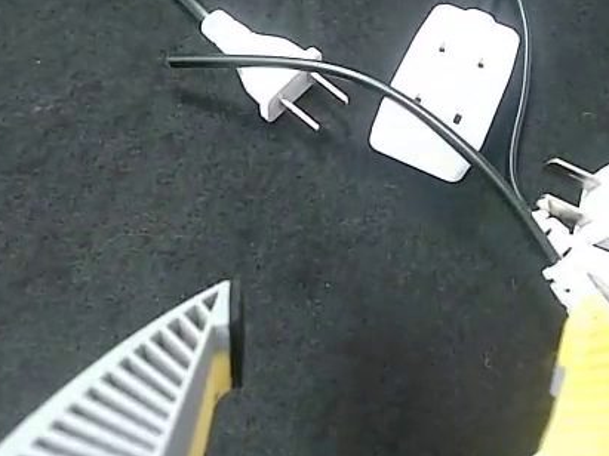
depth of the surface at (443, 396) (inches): 7
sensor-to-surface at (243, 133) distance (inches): 8
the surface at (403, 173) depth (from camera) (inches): 8
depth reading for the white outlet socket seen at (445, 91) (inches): 7
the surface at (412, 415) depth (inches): 7
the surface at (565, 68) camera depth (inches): 9
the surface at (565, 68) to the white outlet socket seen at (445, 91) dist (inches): 2
